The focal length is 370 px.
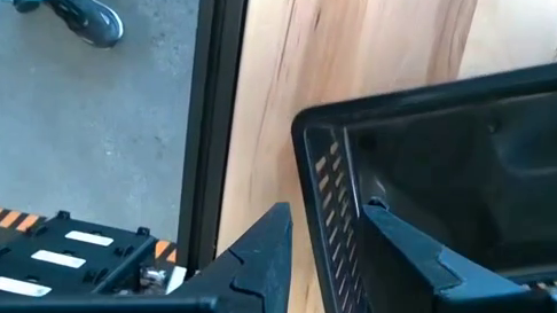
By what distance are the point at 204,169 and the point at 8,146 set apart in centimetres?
127.8

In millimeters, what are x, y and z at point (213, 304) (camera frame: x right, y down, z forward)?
(-6, 14, 35)

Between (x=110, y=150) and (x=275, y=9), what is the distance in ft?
3.561

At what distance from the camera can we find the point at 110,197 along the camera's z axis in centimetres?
116.9

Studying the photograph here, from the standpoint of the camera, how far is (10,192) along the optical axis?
122.3 cm

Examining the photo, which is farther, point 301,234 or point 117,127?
point 117,127

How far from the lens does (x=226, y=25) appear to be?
170 mm

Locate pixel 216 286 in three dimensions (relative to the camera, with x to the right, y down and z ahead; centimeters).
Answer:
(-1.0, 2.1, 6.1)

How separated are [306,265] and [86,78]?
1091 millimetres

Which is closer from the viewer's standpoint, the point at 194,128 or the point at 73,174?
the point at 194,128

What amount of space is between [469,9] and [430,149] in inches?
2.41

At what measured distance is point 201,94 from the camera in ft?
0.587

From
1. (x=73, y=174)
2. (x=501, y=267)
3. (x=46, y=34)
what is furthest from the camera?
(x=73, y=174)

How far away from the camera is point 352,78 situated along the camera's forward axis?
16.6 cm

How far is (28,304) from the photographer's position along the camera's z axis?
35 mm

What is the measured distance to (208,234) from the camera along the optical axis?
0.650ft

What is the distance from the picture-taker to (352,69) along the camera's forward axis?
16.5 centimetres

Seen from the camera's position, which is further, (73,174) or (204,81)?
(73,174)

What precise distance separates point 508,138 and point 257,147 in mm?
114

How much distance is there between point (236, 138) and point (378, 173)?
70 mm

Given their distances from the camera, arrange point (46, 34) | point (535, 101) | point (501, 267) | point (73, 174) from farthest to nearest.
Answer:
point (73, 174) → point (46, 34) → point (501, 267) → point (535, 101)

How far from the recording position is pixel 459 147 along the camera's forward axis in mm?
166

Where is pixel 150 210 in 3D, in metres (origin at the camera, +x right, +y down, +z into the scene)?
(-0.392, 0.165, 1.160)
